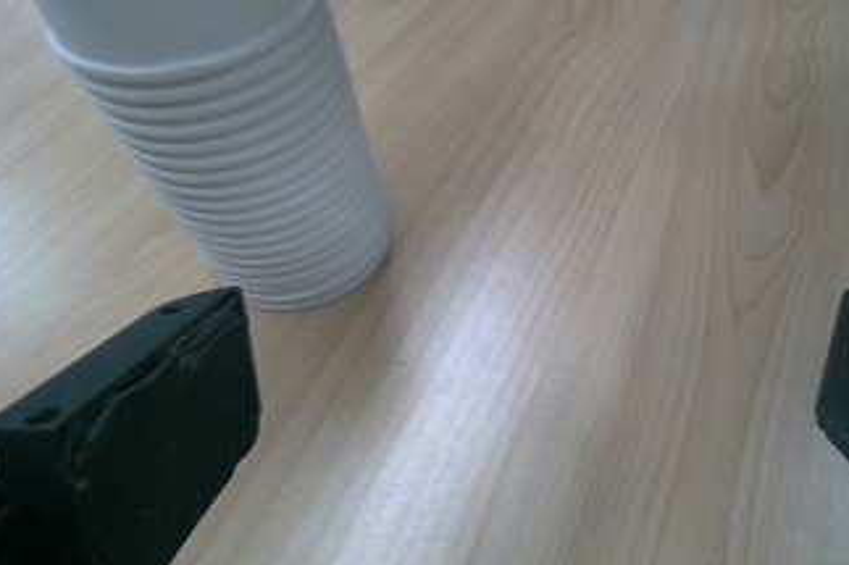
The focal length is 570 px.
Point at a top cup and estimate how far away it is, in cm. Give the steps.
Pixel: (116, 35)
Opposite edges: (51, 36), (272, 36)
Span in the image = 272 - 51 = 221 px
Physical span ≈ 5.1 cm
Distance = focal length * physical span / span in the image = 570 * 5.1 / 221 = 13.2 cm
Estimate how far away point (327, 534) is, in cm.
16.8
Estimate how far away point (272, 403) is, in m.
0.19
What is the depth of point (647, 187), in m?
0.24
